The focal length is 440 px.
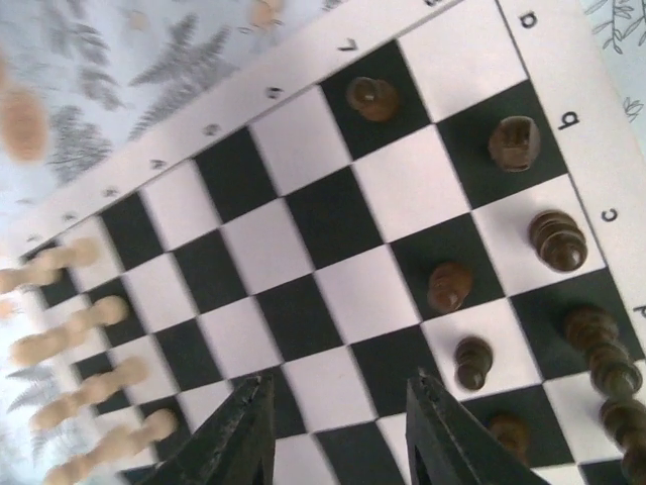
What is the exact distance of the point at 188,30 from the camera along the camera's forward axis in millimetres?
203

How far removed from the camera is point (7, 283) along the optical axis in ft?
0.798

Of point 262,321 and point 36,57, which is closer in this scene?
point 262,321

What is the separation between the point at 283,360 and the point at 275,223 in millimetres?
68

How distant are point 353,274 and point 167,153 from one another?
0.112m

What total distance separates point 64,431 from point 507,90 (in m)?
0.334

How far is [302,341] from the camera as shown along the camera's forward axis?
0.211m

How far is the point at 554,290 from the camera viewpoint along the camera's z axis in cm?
16.4

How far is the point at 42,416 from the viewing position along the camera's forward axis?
9.32 inches

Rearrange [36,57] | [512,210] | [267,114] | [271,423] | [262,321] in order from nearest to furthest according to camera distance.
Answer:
1. [271,423]
2. [512,210]
3. [267,114]
4. [262,321]
5. [36,57]

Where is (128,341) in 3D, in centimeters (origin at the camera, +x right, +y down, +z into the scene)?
(-11.3, 5.7, 25.5)

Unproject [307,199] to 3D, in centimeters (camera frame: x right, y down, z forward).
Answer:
(-0.7, -1.9, 19.6)

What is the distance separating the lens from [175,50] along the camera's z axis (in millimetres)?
208

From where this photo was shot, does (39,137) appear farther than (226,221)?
Yes

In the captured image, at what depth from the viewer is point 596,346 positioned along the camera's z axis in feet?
0.439

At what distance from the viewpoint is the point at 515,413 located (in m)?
0.178

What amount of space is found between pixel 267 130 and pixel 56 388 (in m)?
0.231
